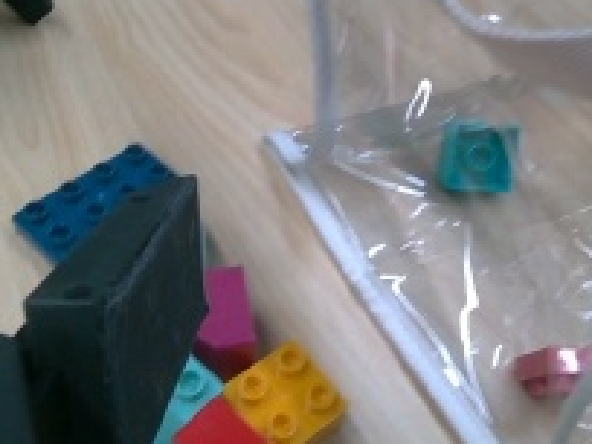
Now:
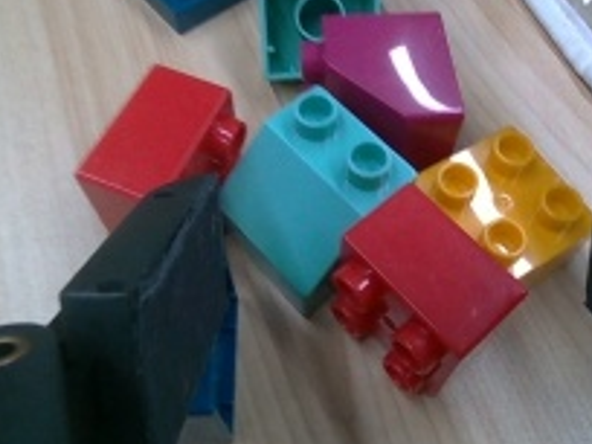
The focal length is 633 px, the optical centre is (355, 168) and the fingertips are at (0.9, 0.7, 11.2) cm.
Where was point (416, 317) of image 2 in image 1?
out of view
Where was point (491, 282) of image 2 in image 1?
out of view
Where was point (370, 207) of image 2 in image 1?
[190, 415]
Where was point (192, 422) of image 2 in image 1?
out of view
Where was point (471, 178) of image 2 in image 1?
[262, 383]
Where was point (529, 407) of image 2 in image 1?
out of view
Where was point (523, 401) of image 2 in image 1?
out of view
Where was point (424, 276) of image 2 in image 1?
out of view
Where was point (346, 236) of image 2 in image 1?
[175, 437]
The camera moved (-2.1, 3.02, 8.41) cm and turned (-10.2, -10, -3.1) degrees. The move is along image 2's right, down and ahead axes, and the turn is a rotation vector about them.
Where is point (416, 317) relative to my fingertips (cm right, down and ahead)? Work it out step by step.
Match in image 1: out of view, so can't triangulate
Depth ≈ 11.4 cm
Right of the camera = (x - centre x) · depth / focal length = (416 - 355) · 11.4 / 633 = 1.1 cm
Down from the camera = (y - centre y) · depth / focal length = (317 - 168) · 11.4 / 633 = 2.7 cm
From the fingertips = (right, down, depth) - fingertips = (1.1, 2.7, 11.4) - (0.9, 0.7, 11.2) = (0.2, 2.0, 0.2) cm
Between the fingers? no
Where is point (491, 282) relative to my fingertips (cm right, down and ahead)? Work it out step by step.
Match in image 1: out of view, so can't triangulate
Depth ≈ 11.6 cm
Right of the camera = (x - centre x) · depth / focal length = (491 - 355) · 11.6 / 633 = 2.5 cm
Down from the camera = (y - centre y) · depth / focal length = (282 - 168) · 11.6 / 633 = 2.1 cm
From the fingertips = (right, down, depth) - fingertips = (2.5, 2.1, 11.6) - (0.9, 0.7, 11.2) = (1.6, 1.4, 0.4) cm
Between the fingers? maybe
